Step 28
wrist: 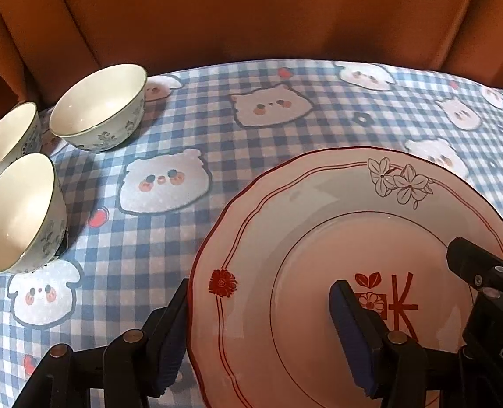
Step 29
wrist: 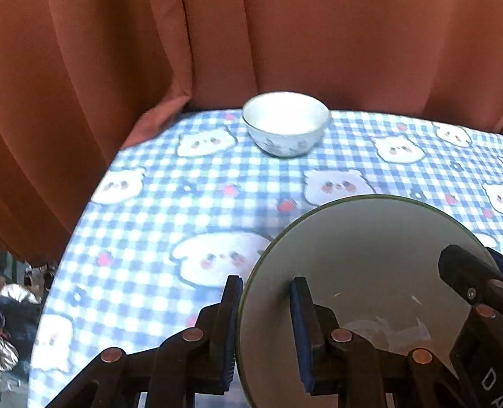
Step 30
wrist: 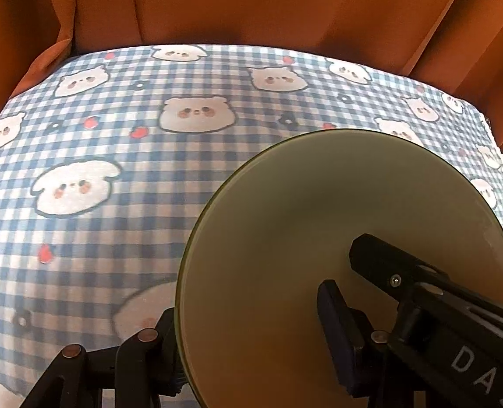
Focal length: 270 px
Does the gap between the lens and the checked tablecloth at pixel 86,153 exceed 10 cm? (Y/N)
Y
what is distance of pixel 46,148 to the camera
27.8 cm
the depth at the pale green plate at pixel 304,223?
11.2 cm
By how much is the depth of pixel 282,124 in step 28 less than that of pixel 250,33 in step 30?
13.2 cm
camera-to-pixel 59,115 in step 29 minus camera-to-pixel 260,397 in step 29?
34.2 cm
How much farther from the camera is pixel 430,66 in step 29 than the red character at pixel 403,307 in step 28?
26.9 cm
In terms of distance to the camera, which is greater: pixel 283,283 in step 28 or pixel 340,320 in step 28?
pixel 283,283 in step 28
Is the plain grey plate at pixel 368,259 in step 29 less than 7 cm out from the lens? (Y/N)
N
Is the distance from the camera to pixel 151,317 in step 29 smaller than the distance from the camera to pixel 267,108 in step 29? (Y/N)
Y
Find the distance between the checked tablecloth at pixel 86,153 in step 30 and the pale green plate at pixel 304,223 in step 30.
29.3 cm
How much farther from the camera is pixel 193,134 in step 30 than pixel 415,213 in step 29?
20.5 cm
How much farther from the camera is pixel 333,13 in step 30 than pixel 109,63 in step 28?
7.1 cm
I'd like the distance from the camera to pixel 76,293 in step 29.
27.4 cm
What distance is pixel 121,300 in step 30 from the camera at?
21.1 cm
